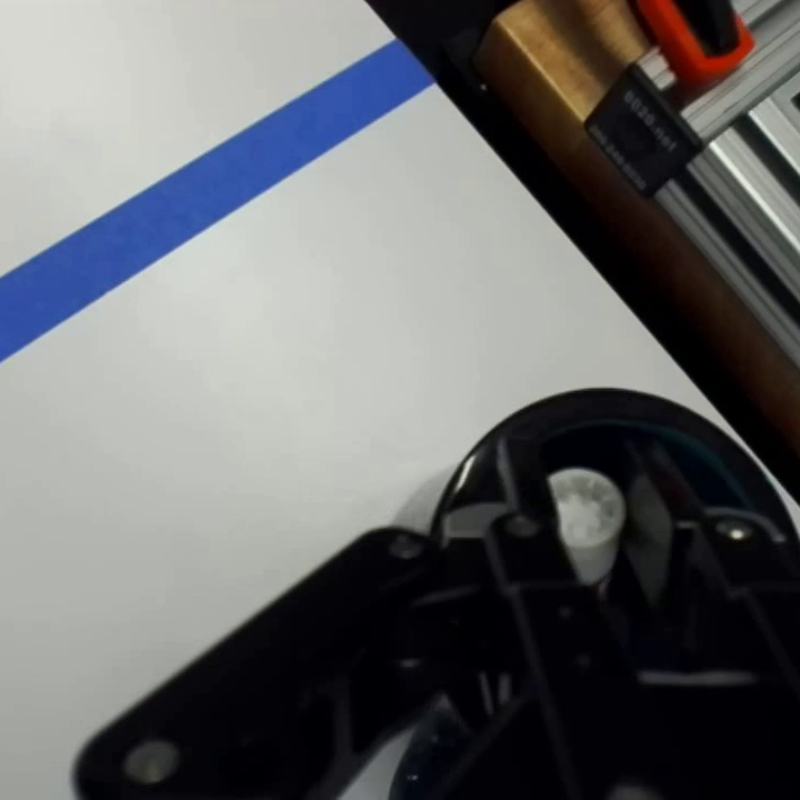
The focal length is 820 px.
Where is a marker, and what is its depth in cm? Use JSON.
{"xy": [590, 512], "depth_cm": 16.6}
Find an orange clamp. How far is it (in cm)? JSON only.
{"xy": [697, 51], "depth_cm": 27.0}
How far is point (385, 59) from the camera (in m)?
0.321
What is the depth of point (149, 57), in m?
0.297
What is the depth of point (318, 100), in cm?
31.0
